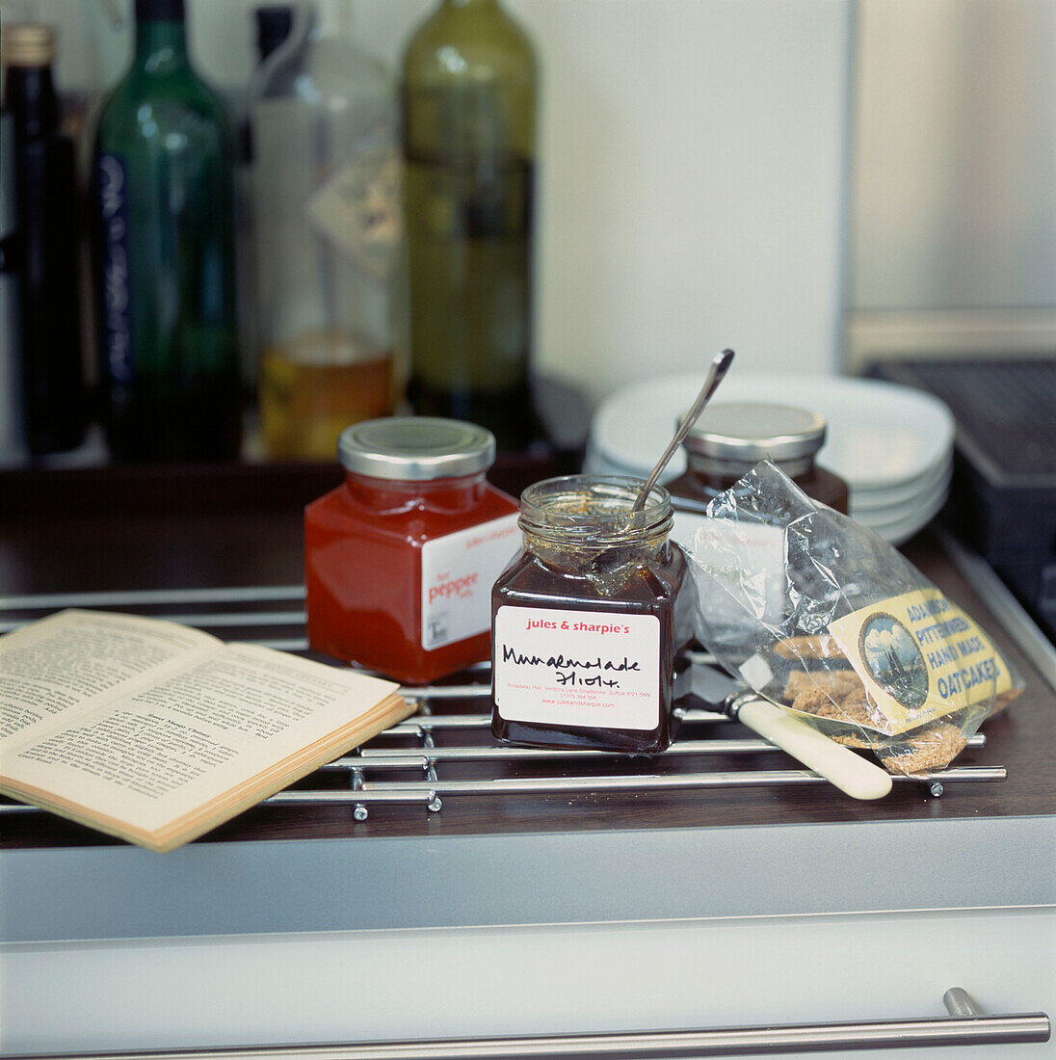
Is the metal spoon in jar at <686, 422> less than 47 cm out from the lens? nope
